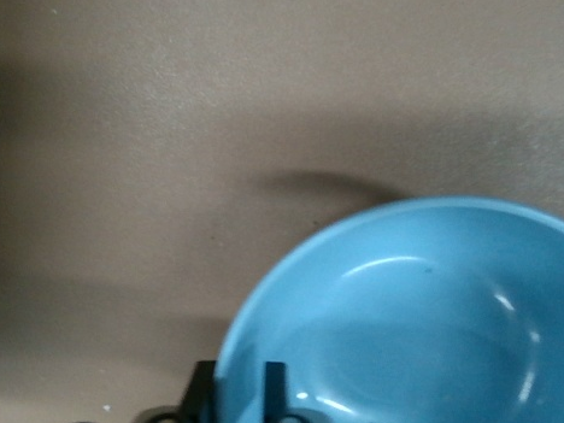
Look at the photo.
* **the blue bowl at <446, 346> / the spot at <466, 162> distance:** 2.7 in
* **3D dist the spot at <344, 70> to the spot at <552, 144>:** 3.2 in
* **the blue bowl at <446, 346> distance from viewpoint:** 6.8 in
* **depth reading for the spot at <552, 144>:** 6.9 in
